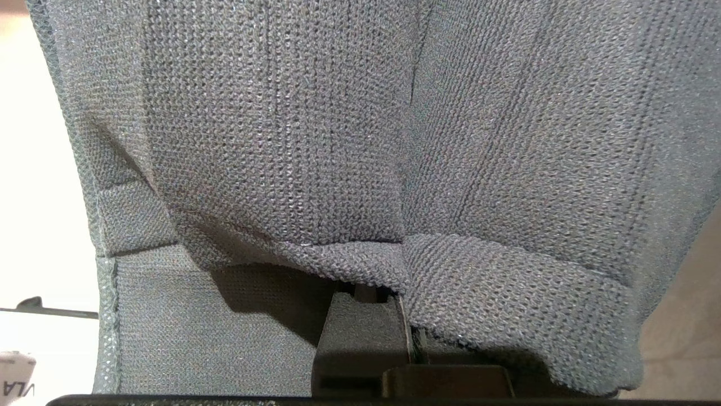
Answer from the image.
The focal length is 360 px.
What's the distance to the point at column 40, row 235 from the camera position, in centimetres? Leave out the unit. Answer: 64
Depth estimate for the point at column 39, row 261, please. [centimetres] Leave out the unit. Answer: 63
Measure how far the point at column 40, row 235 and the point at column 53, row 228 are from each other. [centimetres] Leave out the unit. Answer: 2
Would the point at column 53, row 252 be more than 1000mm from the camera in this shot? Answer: no
